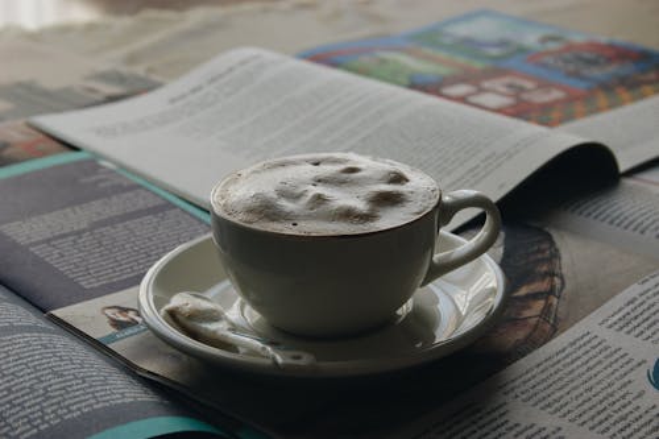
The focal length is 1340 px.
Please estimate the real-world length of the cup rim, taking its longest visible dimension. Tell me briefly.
I'd guess 9.5 centimetres.
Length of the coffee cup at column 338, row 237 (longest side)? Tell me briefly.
That's around 11.7 centimetres.
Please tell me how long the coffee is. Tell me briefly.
It's about 9.4 centimetres long.
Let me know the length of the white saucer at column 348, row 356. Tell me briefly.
About 15.6 centimetres.
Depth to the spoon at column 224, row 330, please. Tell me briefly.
The camera is 56.2 centimetres from the spoon at column 224, row 330.
